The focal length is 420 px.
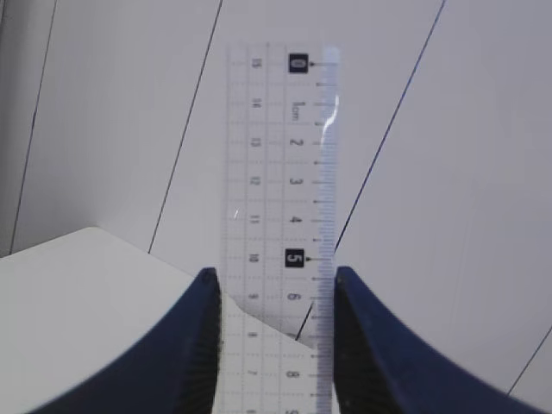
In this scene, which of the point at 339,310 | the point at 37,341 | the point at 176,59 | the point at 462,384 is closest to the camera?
the point at 462,384

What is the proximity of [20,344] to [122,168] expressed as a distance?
1.415ft

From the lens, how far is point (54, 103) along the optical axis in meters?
1.014

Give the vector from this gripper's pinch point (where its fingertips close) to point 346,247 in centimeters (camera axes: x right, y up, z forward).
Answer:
(13.7, -8.9, 71.2)

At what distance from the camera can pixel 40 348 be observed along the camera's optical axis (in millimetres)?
673

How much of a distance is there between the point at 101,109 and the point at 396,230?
69.5cm

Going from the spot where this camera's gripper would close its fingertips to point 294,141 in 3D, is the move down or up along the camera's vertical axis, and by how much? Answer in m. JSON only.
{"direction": "up", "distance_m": 0.039}

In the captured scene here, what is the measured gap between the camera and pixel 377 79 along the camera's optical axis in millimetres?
747

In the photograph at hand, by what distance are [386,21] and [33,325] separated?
0.783 m

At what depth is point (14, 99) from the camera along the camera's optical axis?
1.058 meters

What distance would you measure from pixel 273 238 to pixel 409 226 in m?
0.715

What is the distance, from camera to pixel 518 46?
0.664 m

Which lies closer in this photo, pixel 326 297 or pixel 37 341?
pixel 326 297

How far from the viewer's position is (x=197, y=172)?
35.88 inches

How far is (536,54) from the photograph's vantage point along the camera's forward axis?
65.9 cm

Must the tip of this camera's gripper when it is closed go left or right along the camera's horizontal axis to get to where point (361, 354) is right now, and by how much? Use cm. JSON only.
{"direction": "right", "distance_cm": 1.8}

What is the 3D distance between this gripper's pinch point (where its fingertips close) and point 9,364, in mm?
683

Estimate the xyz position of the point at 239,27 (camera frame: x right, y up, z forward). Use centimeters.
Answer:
(-7.2, 31.2, 81.2)

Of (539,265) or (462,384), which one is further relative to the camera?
(539,265)

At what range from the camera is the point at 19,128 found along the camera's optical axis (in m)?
1.074

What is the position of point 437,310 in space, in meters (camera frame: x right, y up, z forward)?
(0.301, -0.225, 0.798)

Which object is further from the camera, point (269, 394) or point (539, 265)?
point (539, 265)

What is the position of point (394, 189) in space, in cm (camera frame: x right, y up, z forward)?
(21.6, 0.2, 77.9)

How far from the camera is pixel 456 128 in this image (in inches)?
28.45

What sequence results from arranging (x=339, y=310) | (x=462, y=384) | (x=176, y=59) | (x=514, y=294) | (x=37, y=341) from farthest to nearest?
(x=176, y=59) → (x=514, y=294) → (x=37, y=341) → (x=339, y=310) → (x=462, y=384)
